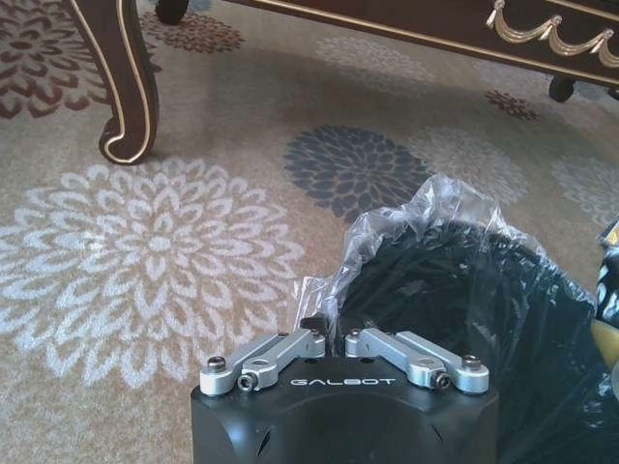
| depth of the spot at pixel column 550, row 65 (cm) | 66.0 |
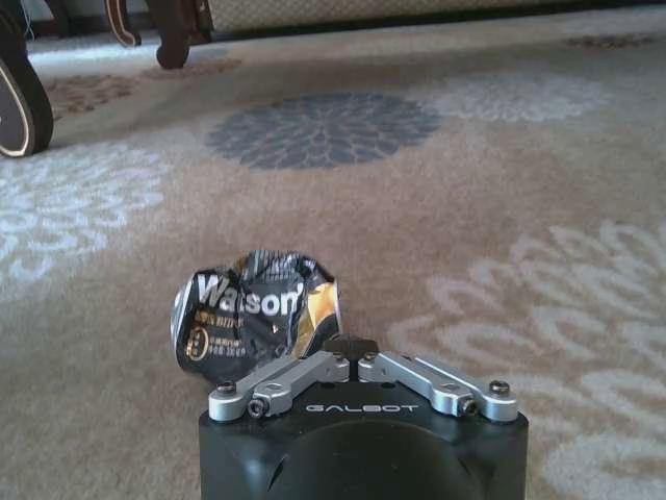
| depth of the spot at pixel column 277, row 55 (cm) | 124.0 |
